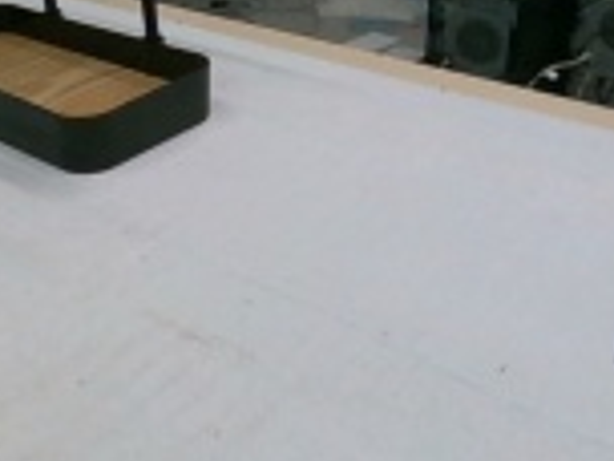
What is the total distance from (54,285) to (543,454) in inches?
6.94

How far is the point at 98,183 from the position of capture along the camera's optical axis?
0.40 metres

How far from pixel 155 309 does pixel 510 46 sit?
1408mm

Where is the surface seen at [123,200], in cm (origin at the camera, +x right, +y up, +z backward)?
(-8.3, 1.3, -38.9)

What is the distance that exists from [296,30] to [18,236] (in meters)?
2.24

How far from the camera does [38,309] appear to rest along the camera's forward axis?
0.32 metres

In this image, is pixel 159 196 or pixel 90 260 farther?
pixel 159 196

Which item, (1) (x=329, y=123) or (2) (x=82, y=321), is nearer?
(2) (x=82, y=321)

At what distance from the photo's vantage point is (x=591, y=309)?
0.33 metres

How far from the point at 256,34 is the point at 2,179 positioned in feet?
0.87

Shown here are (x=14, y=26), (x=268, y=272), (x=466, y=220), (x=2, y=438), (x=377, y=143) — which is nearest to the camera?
(x=2, y=438)

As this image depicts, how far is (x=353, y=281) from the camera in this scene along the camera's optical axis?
0.34 m

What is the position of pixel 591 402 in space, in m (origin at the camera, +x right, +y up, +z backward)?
(0.082, -0.050, -0.290)

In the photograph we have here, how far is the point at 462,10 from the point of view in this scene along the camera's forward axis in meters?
1.64

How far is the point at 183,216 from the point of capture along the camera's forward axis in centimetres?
37.6

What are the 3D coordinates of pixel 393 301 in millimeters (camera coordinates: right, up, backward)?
(29, -25, -331)

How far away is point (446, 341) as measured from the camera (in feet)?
1.03

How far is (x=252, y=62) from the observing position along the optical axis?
53.0 centimetres

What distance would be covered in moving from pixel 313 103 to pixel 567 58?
1402 mm

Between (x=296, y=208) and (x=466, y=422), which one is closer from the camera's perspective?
(x=466, y=422)

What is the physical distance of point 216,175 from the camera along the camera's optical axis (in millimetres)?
410

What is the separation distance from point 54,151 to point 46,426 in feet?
0.58

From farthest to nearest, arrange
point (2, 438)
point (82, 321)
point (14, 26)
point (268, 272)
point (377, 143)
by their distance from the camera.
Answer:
point (14, 26) > point (377, 143) > point (268, 272) > point (82, 321) > point (2, 438)
